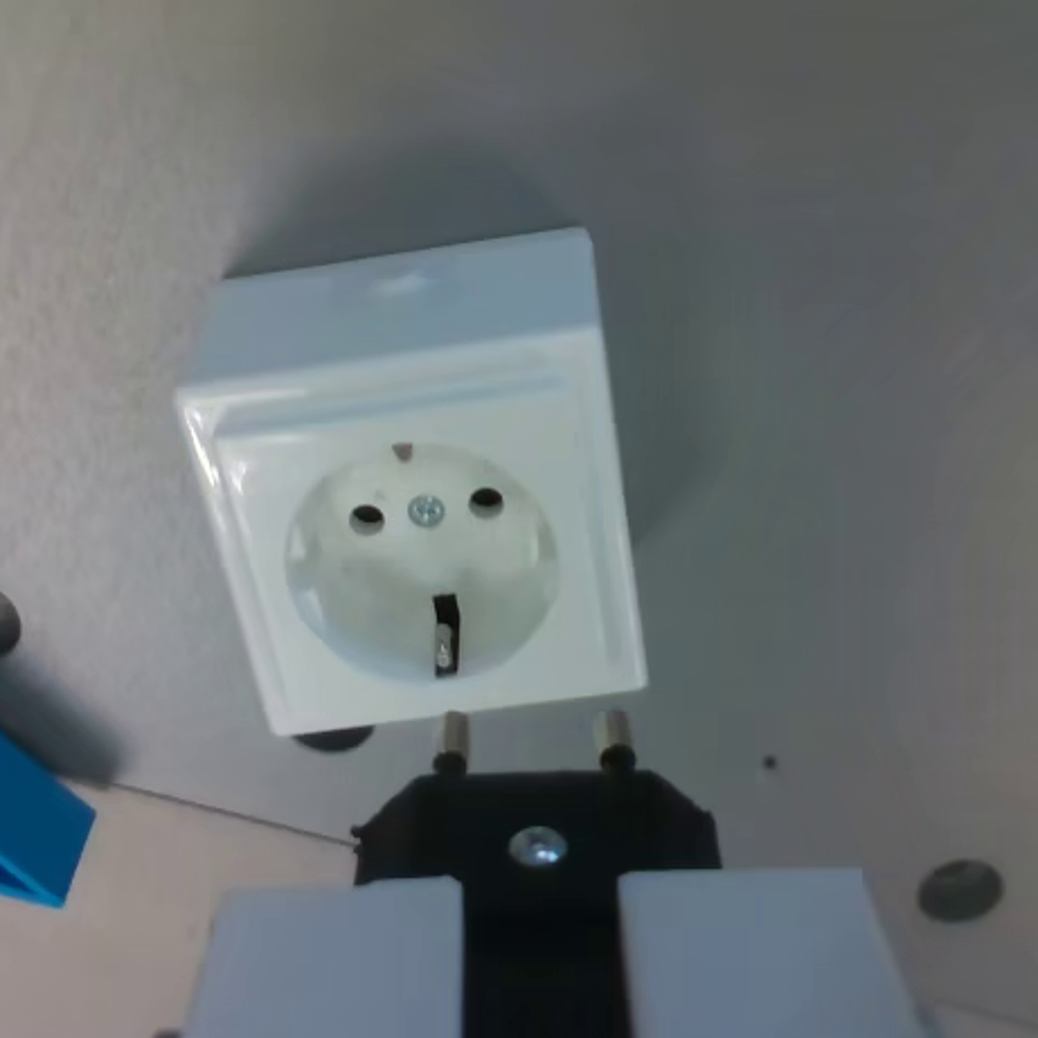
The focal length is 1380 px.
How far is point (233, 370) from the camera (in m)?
0.195
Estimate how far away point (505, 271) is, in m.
0.214
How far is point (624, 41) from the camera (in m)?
0.213
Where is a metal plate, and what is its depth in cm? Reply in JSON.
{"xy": [904, 226], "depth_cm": 22.7}
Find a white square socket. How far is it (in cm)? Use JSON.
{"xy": [399, 431], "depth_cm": 19.1}
